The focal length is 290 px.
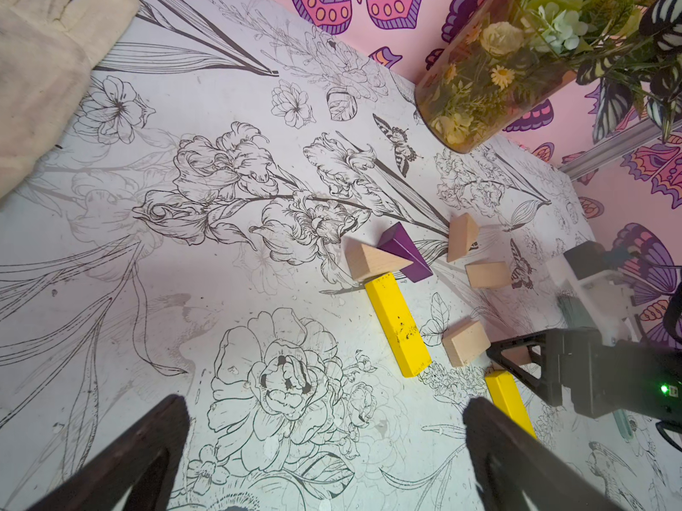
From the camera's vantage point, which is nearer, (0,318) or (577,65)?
(0,318)

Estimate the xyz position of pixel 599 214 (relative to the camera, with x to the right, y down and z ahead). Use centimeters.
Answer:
(63.7, -9.6, 73.8)

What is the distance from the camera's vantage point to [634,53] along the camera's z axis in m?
0.317

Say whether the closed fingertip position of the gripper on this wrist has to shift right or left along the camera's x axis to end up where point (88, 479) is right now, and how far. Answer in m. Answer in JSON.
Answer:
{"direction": "left", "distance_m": 0.050}

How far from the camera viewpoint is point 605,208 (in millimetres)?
732

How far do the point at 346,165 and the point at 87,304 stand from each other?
0.877 ft

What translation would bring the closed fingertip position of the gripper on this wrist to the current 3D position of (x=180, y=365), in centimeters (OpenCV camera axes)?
(-10.2, 2.0, 9.1)

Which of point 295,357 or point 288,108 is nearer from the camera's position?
point 295,357

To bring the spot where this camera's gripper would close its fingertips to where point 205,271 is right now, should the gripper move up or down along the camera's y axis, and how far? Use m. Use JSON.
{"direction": "up", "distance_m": 0.037}

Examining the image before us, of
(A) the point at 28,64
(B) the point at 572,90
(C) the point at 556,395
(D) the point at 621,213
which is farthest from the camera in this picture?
(D) the point at 621,213

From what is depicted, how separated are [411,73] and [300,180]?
1.138 ft

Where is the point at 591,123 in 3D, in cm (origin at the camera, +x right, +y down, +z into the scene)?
(57.0, -28.3, 67.8)

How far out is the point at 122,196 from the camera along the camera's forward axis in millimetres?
203

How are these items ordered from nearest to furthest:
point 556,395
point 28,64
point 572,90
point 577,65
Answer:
1. point 28,64
2. point 556,395
3. point 577,65
4. point 572,90

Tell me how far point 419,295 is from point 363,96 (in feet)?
0.899

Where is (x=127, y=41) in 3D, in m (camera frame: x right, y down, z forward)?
(-0.193, -0.182, 0.247)

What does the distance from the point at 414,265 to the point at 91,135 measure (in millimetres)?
298

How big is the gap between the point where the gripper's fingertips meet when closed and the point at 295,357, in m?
0.140

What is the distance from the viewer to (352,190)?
0.330 metres

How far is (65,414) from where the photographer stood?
0.151 m

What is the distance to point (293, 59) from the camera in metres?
0.357

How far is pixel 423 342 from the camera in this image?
28.6cm

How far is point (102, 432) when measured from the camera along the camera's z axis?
0.514 ft

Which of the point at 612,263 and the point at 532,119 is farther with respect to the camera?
the point at 532,119

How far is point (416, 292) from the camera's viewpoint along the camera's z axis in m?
0.327

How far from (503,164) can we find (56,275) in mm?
661

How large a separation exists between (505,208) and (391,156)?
253 millimetres
